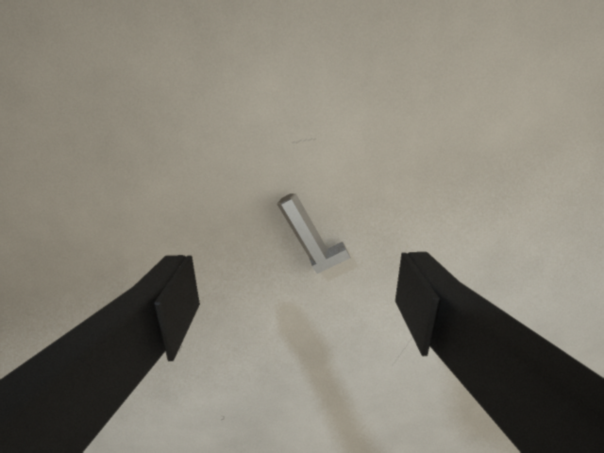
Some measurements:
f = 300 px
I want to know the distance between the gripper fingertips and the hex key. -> Approximately 38 mm
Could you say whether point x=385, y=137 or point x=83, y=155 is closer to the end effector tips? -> Point x=385, y=137
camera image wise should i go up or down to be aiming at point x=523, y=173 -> Up
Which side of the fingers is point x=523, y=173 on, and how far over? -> 102 mm to the right
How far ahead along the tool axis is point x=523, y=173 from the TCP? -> Approximately 47 mm
